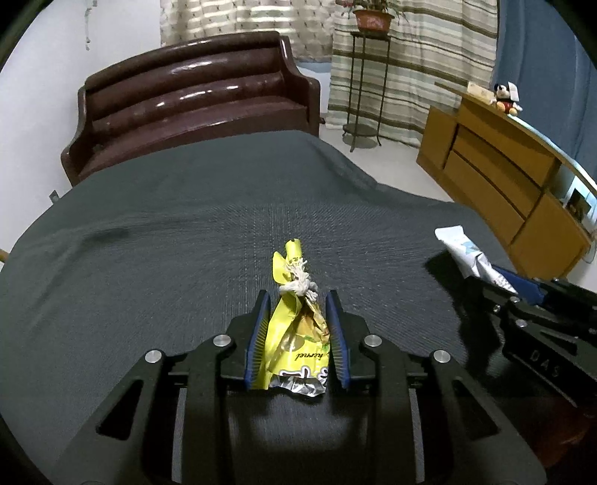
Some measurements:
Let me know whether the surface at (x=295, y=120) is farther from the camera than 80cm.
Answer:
Yep
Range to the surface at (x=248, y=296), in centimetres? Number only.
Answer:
15
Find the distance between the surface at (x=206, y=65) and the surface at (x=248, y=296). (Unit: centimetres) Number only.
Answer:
194
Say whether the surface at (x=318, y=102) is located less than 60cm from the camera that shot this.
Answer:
Nope
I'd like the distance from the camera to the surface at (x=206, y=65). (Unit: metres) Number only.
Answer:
1.30
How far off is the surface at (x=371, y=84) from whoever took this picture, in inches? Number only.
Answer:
59
